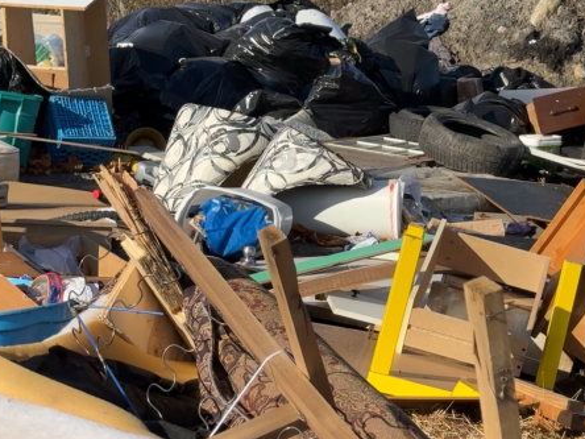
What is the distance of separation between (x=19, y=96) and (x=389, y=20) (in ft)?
22.0

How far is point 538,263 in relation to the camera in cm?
392

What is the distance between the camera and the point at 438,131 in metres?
7.40

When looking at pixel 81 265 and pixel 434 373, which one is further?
pixel 81 265

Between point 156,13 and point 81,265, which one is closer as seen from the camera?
point 81,265

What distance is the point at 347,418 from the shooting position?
7.51 feet

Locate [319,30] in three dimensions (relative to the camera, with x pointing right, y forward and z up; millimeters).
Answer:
(256, 9043, 1783)

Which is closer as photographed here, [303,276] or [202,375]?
[202,375]

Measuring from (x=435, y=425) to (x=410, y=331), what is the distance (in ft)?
1.21

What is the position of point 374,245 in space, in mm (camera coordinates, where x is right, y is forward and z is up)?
(422, 4886, -135)

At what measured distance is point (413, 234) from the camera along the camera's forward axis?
366cm

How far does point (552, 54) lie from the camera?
11.7 meters

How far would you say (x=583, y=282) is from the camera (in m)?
4.06

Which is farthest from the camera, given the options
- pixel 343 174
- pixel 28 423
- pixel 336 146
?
pixel 336 146

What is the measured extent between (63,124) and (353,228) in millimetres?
2942

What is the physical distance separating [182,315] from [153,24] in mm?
6789

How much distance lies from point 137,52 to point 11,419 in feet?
23.3

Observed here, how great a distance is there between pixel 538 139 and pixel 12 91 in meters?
4.11

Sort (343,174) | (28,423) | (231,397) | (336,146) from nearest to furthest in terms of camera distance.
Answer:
(28,423)
(231,397)
(343,174)
(336,146)

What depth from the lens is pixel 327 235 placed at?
5620 mm

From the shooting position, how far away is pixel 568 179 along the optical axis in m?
7.40

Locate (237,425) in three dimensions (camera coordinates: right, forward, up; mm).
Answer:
(-130, 2328, -495)

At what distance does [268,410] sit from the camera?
2.20 metres
